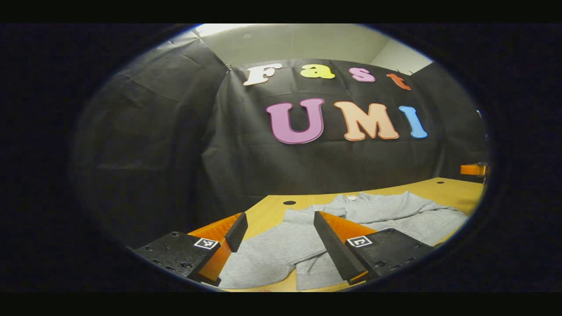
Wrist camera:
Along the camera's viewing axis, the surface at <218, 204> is 72.7 cm out.
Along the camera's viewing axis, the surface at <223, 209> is 72.4 cm out.
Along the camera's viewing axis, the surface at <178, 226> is 44.7 cm out.
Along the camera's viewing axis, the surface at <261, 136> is 70.8 cm out.
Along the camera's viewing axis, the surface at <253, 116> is 72.0 cm out.
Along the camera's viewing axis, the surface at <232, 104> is 74.5 cm out.
